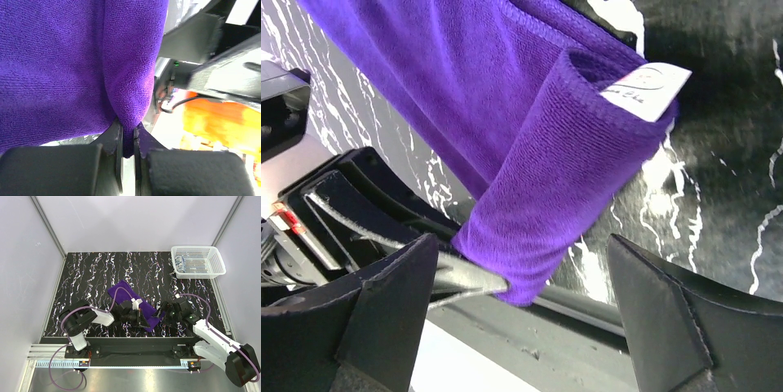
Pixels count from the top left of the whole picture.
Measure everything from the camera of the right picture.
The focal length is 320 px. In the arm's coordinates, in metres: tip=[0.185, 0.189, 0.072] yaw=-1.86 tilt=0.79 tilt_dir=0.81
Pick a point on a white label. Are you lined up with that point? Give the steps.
White label: at (645, 85)
Where the gripper would land, going straight down: (528, 235)
Gap right in the picture ≈ 0.033 m
Gap up in the picture ≈ 0.069 m
Picture right, in the arm's axes = (cos(yaw), sin(yaw)) = (cos(-1.86), sin(-1.86)) = (-0.285, -0.958)
Picture up, in the arm's axes = (-sin(yaw), cos(yaw)) = (0.958, -0.285)
Move = gap right * picture right + gap up * picture up = 0.033 * (-0.285, -0.958) + 0.069 * (0.958, -0.285) = (0.057, -0.051) m
Goal = tip + move = (0.185, 0.189) + (0.057, -0.051) = (0.242, 0.138) m
Distance to move = sqrt(0.057^2 + (-0.051)^2) = 0.076 m
Lined up (within 0.02 m)? 0.076 >= 0.02, so no
